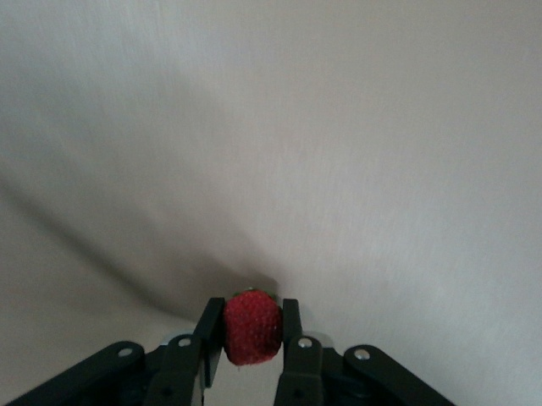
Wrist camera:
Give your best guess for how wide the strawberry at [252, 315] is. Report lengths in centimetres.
~2.4cm.
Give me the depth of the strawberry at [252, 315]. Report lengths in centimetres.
~13.7cm.
